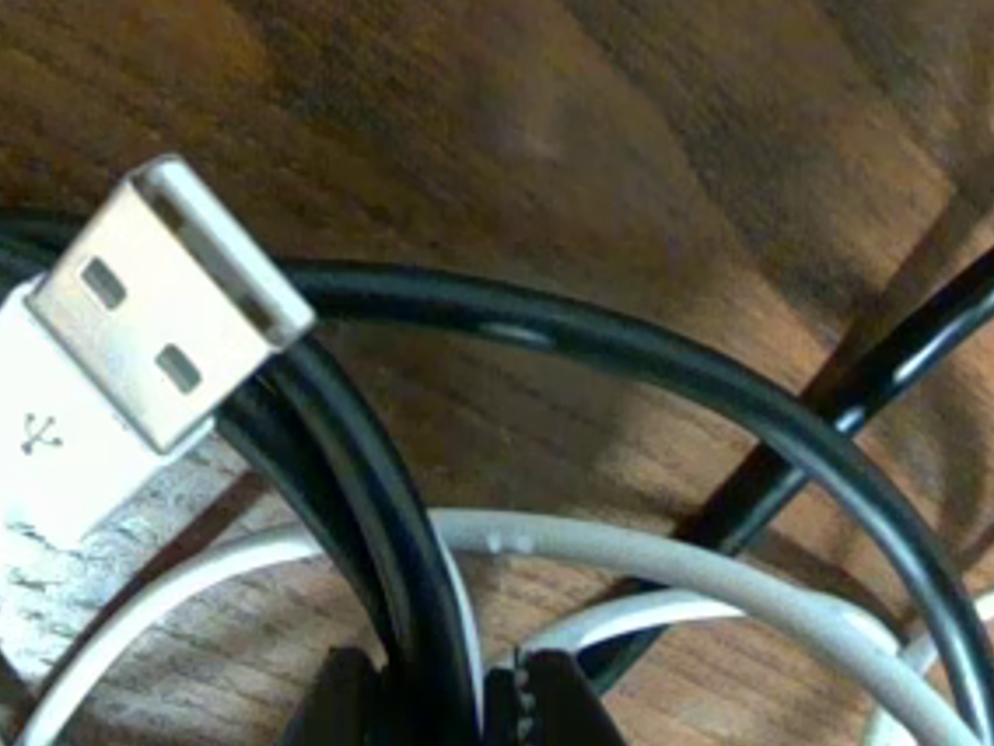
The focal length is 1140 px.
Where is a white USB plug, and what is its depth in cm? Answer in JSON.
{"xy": [120, 344], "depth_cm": 6.8}
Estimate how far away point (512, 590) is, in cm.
11.2
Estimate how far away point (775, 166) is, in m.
0.094
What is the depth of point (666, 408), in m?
0.105
